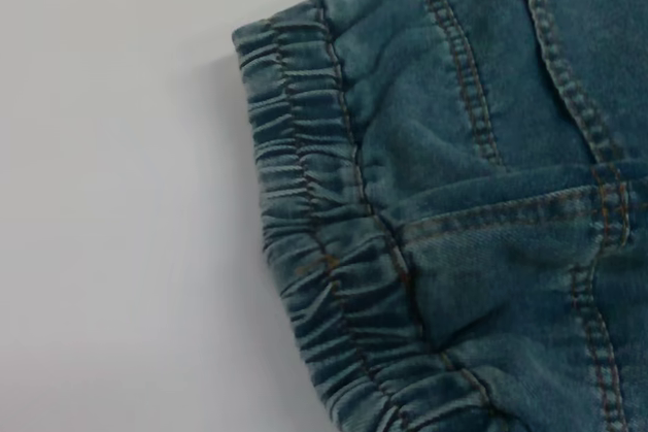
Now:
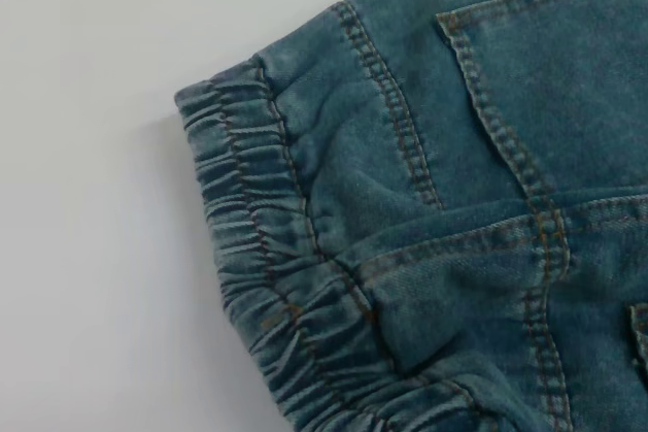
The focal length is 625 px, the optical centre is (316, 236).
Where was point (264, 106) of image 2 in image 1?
[321, 48]
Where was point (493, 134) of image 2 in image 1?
[562, 88]
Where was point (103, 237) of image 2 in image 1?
[154, 174]
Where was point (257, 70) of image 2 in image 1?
[317, 10]
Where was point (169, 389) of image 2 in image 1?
[211, 326]
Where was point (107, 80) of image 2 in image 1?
[165, 17]
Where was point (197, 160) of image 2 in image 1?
[250, 101]
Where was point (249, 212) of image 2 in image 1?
[298, 157]
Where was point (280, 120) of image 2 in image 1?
[337, 63]
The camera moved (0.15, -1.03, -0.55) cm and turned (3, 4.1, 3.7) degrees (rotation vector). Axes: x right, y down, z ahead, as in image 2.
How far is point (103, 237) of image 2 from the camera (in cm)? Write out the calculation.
Match in image 1: (154, 174)
Lens distortion: small
With the camera's turn undone = (154, 174) rotated by (-3, -4.1, -3.7) degrees = (103, 218)
Disparity in y = 218 - 237 = -19 px
Pixels from centre = 218 - 236 = -18 px
Depth = (focal length * move down - pixels from centre * move ahead) / disparity = (625 * (-1.03) - (-18) * (-0.55)) / (-19) = (-643.75 - 9.9) / (-19) = -653.65 / (-19) = 34.4 cm
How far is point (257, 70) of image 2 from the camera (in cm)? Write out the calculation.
Match in image 1: (317, 10)
Lens distortion: small
With the camera's turn undone = (317, 10) rotated by (-3, -4.1, -3.7) degrees = (259, 48)
Disparity in y = 48 - 70 = -22 px
Pixels from centre = 48 - 236 = -188 px
Depth = (focal length * move down - pixels from centre * move ahead) / disparity = (625 * (-1.03) - (-188) * (-0.55)) / (-22) = (-643.75 - 103.4) / (-22) = -747.15 / (-22) = 34.0 cm
